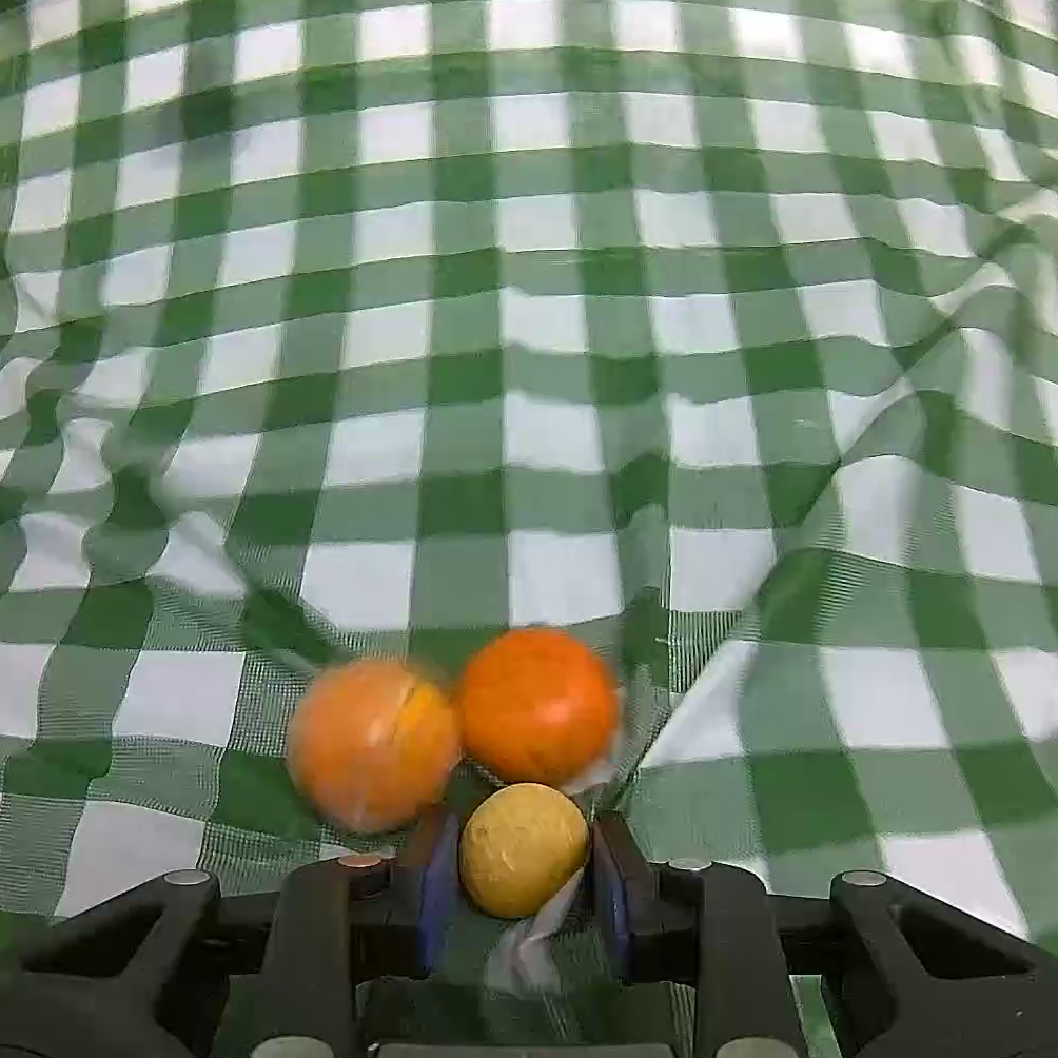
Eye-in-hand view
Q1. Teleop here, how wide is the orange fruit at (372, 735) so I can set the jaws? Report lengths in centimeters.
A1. 3.6 cm

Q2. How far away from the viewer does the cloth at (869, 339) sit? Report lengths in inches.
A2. 10.4 in

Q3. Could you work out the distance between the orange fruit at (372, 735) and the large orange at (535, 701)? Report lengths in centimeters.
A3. 3.6 cm

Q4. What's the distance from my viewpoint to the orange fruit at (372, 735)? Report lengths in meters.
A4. 0.155 m

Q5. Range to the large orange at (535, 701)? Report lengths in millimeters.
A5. 169 mm

